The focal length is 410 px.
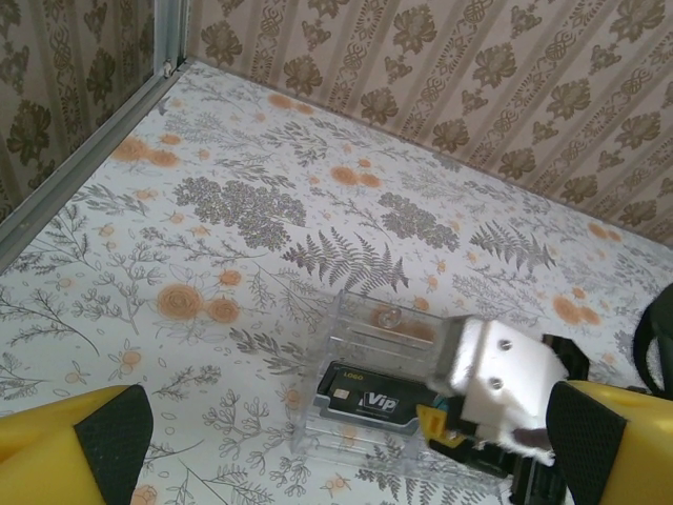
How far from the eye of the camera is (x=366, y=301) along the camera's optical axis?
18.07 inches

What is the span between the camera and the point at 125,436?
0.09 metres

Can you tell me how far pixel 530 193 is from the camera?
756 mm

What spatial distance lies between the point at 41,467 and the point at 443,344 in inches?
7.09

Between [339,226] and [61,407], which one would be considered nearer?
[61,407]

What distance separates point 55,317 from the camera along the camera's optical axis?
336 mm

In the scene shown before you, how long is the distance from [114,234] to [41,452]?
0.39 metres

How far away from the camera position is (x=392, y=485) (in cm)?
34.3

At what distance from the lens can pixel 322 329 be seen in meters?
0.42

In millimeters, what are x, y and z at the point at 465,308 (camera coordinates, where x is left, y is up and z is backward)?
(-155, -69, -506)

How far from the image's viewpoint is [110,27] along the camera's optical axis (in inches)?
20.04

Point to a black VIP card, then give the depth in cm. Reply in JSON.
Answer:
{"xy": [362, 400], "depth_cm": 32.9}

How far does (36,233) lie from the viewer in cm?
37.8

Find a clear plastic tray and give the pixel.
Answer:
(368,331)

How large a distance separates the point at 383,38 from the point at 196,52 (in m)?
0.32

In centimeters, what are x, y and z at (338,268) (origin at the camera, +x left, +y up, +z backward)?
(0.2, -1.8, -47.6)

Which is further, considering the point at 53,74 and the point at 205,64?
the point at 205,64

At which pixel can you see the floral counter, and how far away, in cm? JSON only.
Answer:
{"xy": [210, 210], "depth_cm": 46.6}

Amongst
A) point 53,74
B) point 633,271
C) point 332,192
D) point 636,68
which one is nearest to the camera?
point 53,74

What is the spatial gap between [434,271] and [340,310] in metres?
0.16
